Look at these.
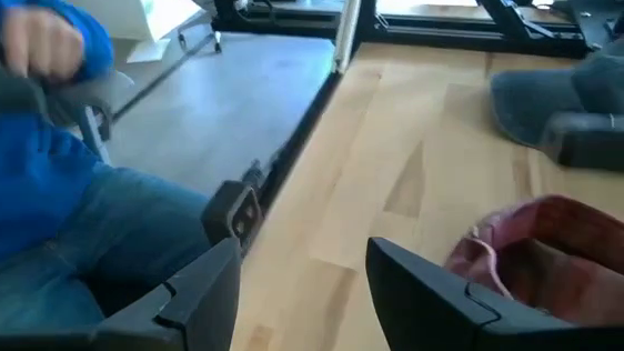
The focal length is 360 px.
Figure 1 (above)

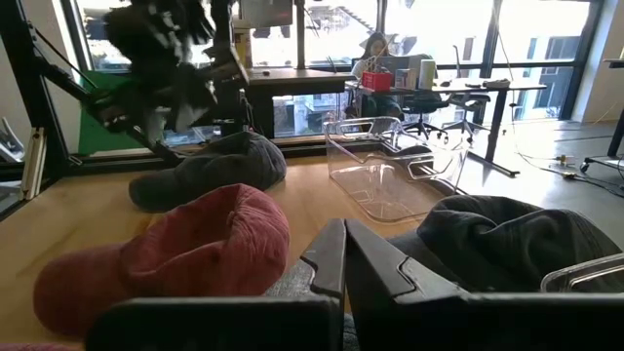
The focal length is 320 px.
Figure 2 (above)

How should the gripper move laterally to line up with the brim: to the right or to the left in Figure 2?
left
